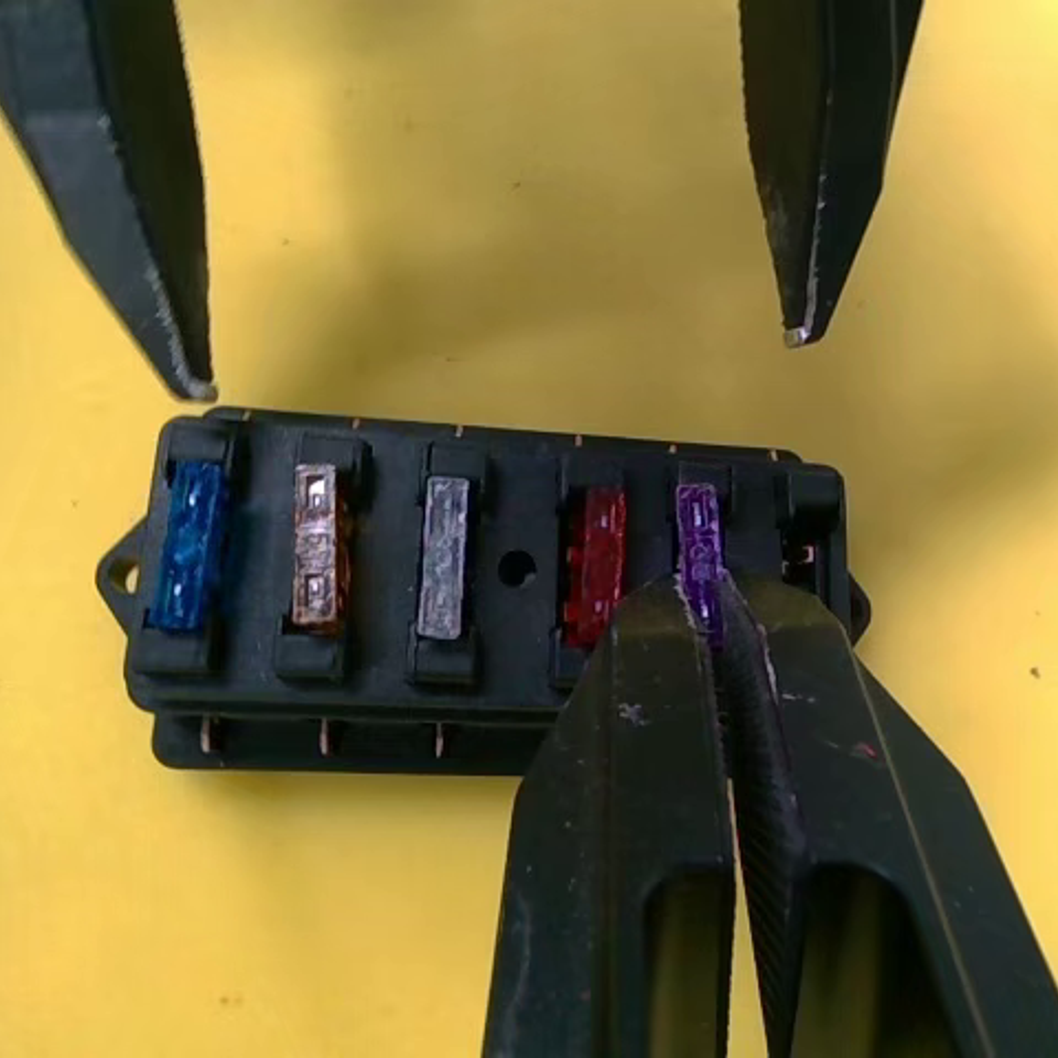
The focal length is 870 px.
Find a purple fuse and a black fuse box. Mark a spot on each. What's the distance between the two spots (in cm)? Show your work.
Purple fuse: at (697, 505), depth ≈ 11.1 cm
Black fuse box: at (245, 688), depth ≈ 10.1 cm
Gap in the image plane ≈ 5.8 cm
Depth gap = 11.1 - 10.1 = 1.0 cm
Straight-line distance = √(gap in the image plane² + depth gap²) = √(5.8² + 1.0²) = 5.9 cm
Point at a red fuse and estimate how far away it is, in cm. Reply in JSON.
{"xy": [598, 527], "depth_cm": 10.9}
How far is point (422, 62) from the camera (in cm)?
15.7
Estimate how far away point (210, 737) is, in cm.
11.2
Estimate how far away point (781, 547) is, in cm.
11.8
